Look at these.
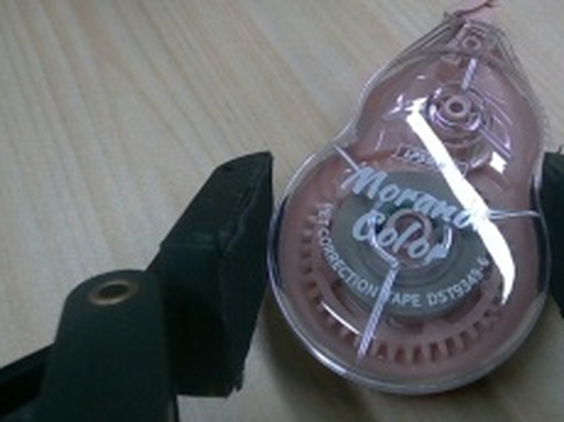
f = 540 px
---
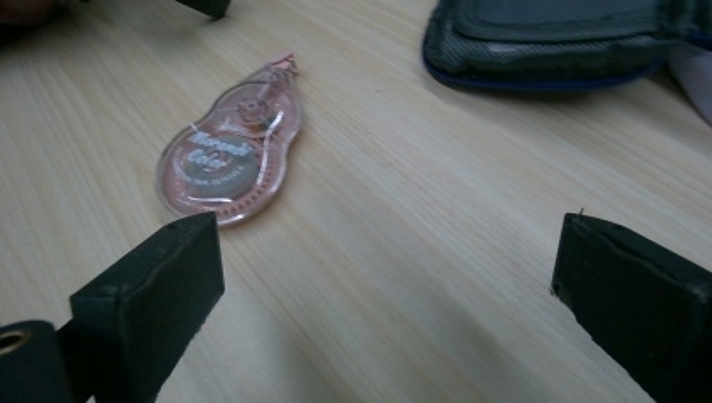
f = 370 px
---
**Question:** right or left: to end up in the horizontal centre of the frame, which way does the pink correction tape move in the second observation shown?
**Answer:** right

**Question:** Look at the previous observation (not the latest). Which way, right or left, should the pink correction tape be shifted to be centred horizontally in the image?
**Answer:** left

